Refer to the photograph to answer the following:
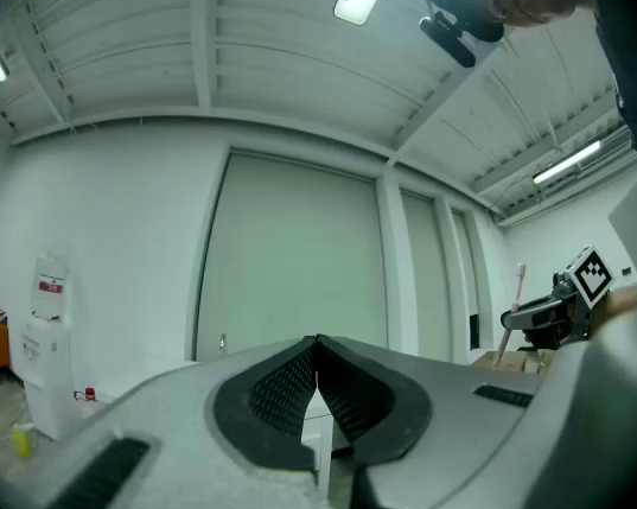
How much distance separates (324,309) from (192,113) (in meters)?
2.001

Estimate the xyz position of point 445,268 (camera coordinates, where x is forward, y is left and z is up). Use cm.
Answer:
(199.7, -158.4, -18.7)

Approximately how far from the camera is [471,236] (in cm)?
237.0

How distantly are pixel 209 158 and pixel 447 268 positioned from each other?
2.780 meters

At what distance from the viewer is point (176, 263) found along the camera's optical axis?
0.929m

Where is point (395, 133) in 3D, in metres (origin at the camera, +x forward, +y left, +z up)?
(1.622, -0.846, 1.288)

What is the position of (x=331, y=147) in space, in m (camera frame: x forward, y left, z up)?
(1.611, -0.140, 1.060)

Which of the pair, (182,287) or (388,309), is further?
(388,309)

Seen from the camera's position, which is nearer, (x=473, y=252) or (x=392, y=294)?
(x=392, y=294)

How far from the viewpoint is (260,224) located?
4.442 ft

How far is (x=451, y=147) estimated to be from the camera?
5.548 ft

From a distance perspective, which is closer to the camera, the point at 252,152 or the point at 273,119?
the point at 273,119

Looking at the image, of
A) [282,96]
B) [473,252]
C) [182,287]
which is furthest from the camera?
[473,252]

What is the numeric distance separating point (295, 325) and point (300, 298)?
0.668 ft

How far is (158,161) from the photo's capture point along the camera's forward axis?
1010mm

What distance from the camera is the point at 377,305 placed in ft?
5.041

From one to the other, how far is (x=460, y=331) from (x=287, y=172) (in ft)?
8.406

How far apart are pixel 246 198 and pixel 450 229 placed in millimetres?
2380

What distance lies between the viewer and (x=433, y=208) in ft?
7.343

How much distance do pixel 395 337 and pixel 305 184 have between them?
1.596m

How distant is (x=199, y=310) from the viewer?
3.444ft

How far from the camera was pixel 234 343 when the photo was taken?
107.4 cm

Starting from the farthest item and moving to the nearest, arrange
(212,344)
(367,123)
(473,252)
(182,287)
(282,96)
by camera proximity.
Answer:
(473,252)
(367,123)
(282,96)
(212,344)
(182,287)
